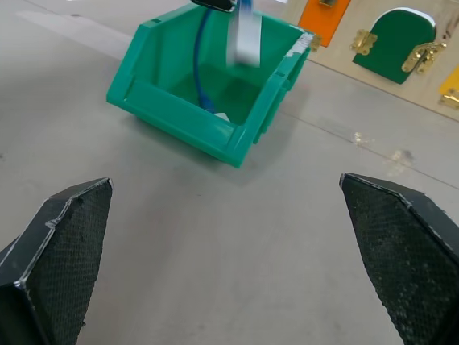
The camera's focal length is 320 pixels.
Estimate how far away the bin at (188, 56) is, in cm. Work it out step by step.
Real size: about 12.5 cm
Edge pixels: (137, 30), (279, 103)
Apparent size = sqrt((279 - 137)^2 + (103 - 30)^2) = 160 px
Distance from the camera = focal length * real size / apparent size = 320 * 12.5 / 160 = 25.0 cm
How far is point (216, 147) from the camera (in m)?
0.23
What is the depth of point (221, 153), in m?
0.23
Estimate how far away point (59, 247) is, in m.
0.07
